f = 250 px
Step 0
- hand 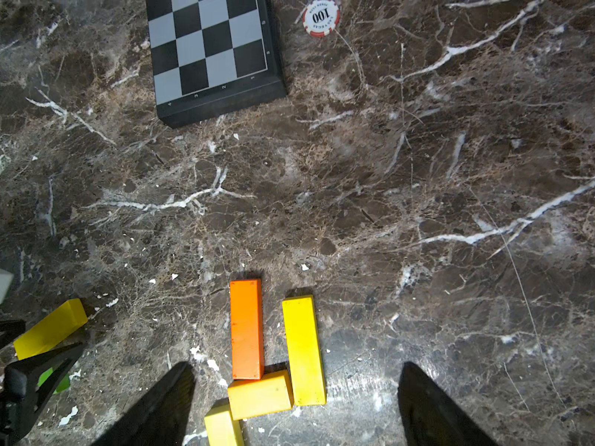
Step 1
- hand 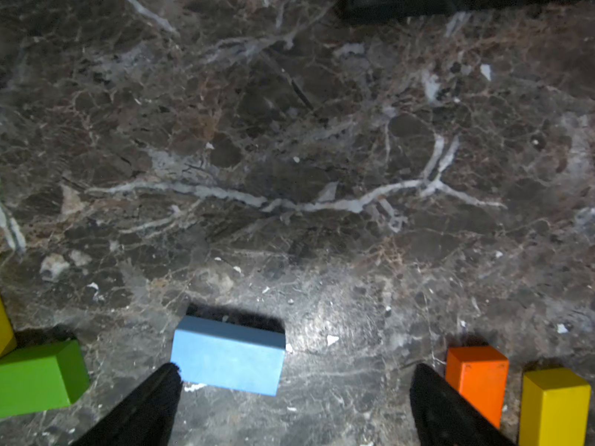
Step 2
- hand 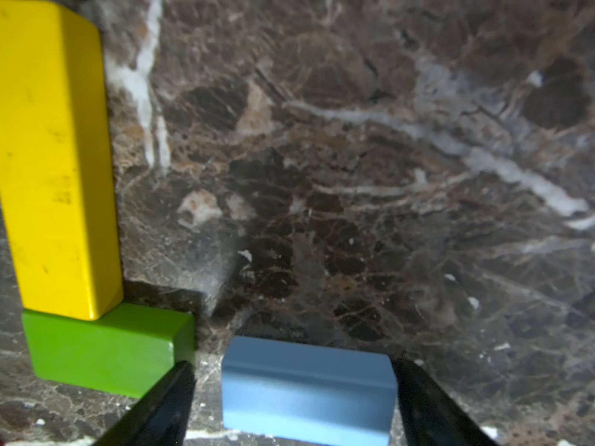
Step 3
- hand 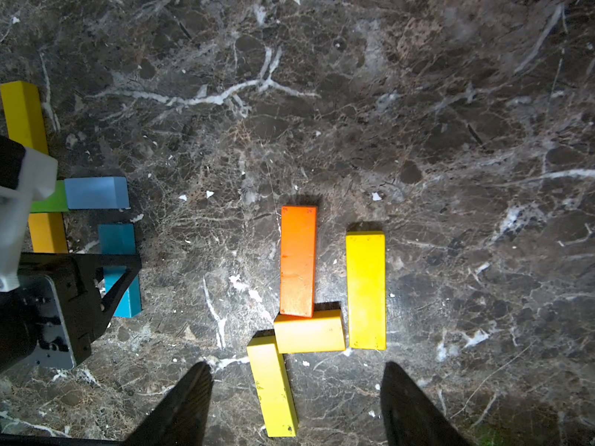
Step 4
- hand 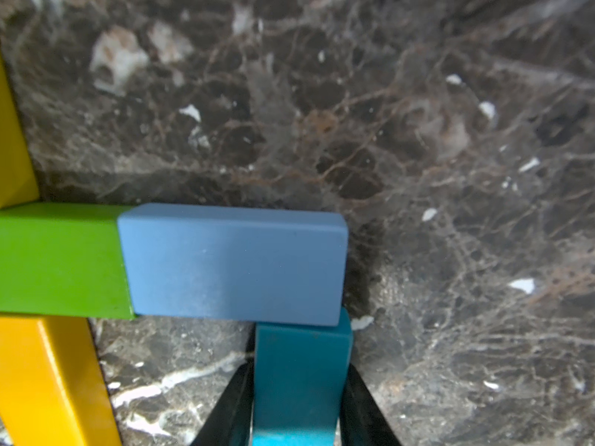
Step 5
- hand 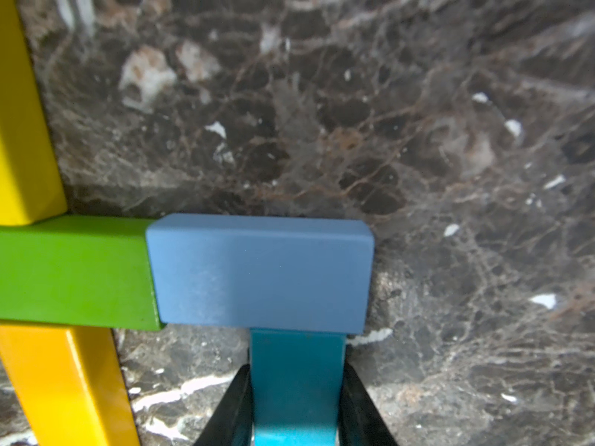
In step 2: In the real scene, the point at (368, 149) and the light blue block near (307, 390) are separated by 7 cm, point to point.
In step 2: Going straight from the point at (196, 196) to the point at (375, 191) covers 6 cm.
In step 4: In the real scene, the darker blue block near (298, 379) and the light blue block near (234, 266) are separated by 4 cm, point to point.
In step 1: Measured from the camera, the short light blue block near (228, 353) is 13 cm away.
